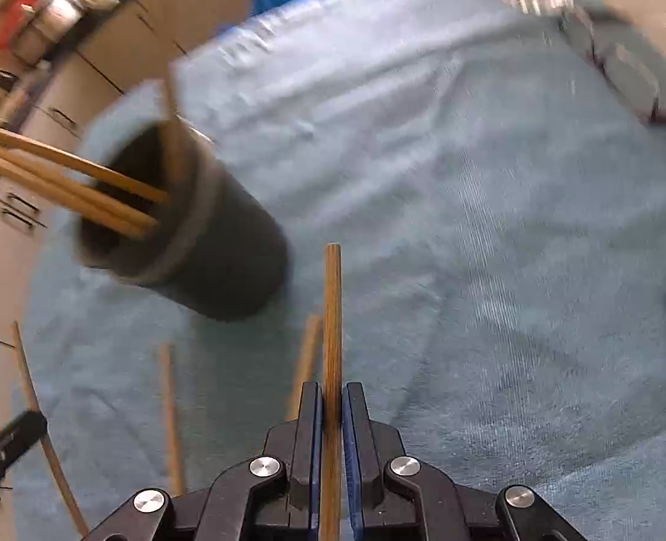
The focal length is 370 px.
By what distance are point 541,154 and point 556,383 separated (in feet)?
0.428

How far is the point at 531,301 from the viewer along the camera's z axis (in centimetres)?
16.1

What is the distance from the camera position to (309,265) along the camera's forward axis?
0.703 ft

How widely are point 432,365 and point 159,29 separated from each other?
1490 millimetres

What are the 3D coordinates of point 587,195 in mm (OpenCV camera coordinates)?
(141, -44, 168)

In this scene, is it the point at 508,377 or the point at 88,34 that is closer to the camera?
the point at 508,377

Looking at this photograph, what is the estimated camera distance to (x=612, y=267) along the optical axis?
5.89 inches

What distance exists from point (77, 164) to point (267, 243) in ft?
0.373

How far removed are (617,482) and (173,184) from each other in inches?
9.16

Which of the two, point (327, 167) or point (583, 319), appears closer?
point (583, 319)

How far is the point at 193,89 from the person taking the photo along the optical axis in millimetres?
366

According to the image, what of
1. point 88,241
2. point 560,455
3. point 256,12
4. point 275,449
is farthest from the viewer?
point 256,12

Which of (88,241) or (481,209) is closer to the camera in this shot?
(88,241)

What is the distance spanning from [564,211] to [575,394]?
0.095 metres

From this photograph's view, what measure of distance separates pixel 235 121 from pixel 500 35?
0.238m

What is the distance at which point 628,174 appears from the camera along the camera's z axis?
0.529ft

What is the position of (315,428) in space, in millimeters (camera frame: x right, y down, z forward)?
(-5, 42, 94)

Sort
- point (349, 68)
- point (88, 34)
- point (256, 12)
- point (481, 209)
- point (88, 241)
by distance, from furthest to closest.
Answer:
point (88, 34), point (256, 12), point (349, 68), point (481, 209), point (88, 241)

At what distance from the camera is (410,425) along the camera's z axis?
6.28 inches

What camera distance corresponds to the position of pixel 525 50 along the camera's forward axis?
0.222 meters

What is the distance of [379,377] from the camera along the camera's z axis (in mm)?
174

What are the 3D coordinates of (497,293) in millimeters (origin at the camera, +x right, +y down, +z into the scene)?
(81, 10, 169)

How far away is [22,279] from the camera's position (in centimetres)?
78.3
